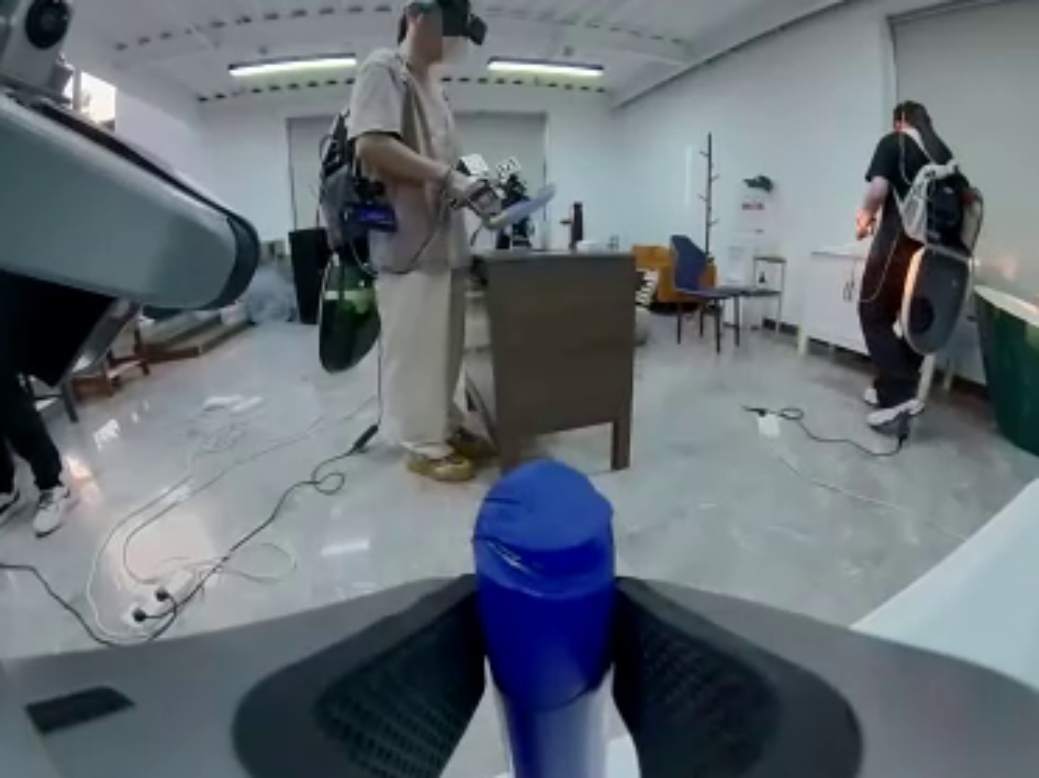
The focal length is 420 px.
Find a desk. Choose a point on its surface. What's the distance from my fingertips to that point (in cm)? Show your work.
Where the fingertips would meet: at (532, 574), depth ≈ 10.7 cm
Desk: at (561, 337), depth ≈ 127.2 cm
Forward = object depth − fingertip depth = 127.2 − 10.7 = 116.5 cm
Right of the fingertips ≈ 1.5 cm
Down from the fingertips ≈ -16.7 cm
Total distance = √(forward² + right² + down²) = √(116.5² + 1.5² + (-16.7)²) = 117.7 cm
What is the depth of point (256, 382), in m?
2.45
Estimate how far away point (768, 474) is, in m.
1.41
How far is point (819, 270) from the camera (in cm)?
259.0
